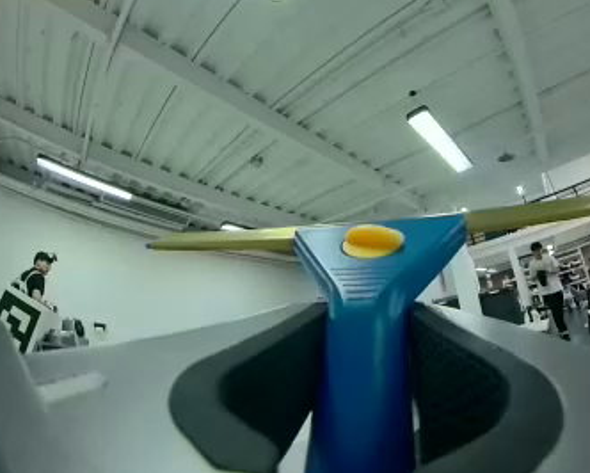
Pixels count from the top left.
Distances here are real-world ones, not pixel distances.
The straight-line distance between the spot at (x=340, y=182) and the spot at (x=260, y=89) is 1.75 m.
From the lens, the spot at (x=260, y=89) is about 2.01 m away.
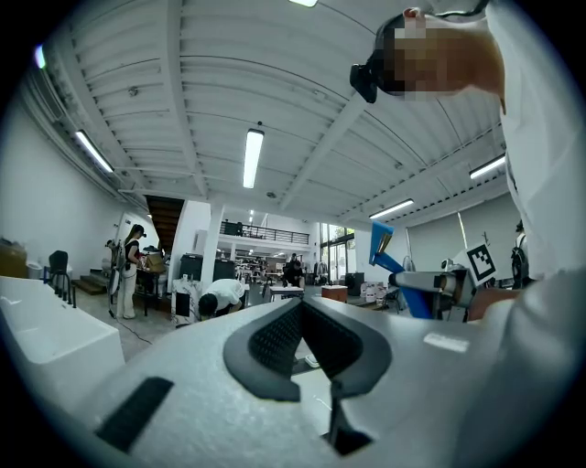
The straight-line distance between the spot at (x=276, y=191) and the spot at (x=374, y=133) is 2.25 m.
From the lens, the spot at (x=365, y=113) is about 1.23 m away.
